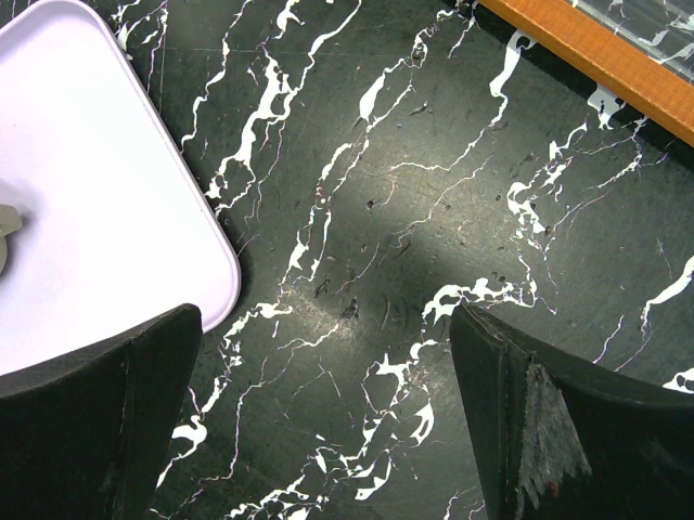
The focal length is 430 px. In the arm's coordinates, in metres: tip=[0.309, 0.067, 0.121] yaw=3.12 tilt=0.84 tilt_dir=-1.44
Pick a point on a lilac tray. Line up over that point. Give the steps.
Lilac tray: at (121, 243)
Spot straight below the gripper: (358, 283)
Error right in the picture ≈ -0.151 m
Error up in the picture ≈ 0.024 m
Picture right, in the arm's axes = (cos(yaw), sin(yaw)) = (cos(3.12), sin(3.12)) = (-1.000, 0.022)
Picture up, in the arm's axes = (-sin(yaw), cos(yaw)) = (-0.022, -1.000)
Move = error right × picture right + error up × picture up = -0.151 × (-1.000, 0.022) + 0.024 × (-0.022, -1.000) = (0.150, -0.027) m
Goal = tip + move = (0.309, 0.067) + (0.150, -0.027) = (0.459, 0.040) m
Length of the move = √(0.150² + (-0.027)²) = 0.152 m
Already lined up (within 0.02 m)? 0.152 ≥ 0.02, so no
